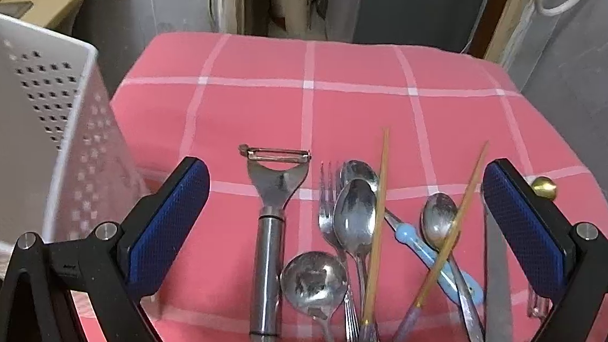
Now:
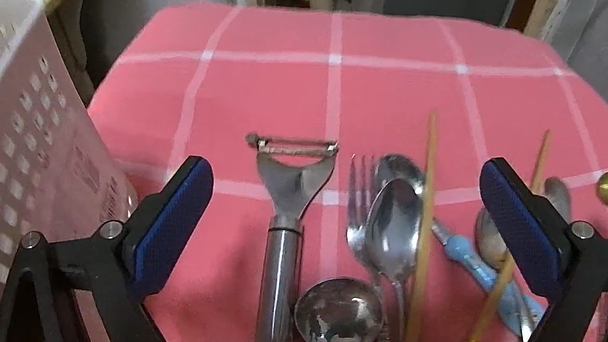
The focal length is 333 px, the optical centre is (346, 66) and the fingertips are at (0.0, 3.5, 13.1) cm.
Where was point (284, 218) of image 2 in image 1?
[270, 208]
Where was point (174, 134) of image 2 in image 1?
[179, 146]
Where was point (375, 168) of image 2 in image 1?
[339, 171]
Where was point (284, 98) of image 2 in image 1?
[267, 117]
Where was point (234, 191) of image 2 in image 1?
[228, 190]
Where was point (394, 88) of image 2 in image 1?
[356, 108]
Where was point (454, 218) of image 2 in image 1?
[402, 210]
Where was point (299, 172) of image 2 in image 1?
[281, 174]
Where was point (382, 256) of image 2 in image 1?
[346, 238]
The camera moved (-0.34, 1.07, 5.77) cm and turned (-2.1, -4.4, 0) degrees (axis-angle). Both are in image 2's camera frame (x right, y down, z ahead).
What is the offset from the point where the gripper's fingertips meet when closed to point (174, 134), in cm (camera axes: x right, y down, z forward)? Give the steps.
Match in image 1: (179, 146)
Lens distortion: too large to triangulate
Depth ≈ 19.9 cm
Right of the camera ≈ -11.6 cm
Down from the camera ≈ 4.6 cm
Offset = (right, down, depth) - fingertips = (-11.6, 4.6, 19.9) - (0.0, 3.5, 13.1) = (-11.6, 1.1, 6.8) cm
Is that point where the fingertips would close? no
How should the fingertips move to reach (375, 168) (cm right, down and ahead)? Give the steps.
Match in image 1: (339, 171)
Lens distortion: too large to triangulate
Depth ≈ 19.2 cm
Right of the camera ≈ 1.7 cm
Down from the camera ≈ 6.1 cm
Offset = (right, down, depth) - fingertips = (1.7, 6.1, 19.2) - (0.0, 3.5, 13.1) = (1.7, 2.6, 6.1) cm
Is that point where the fingertips would close? no
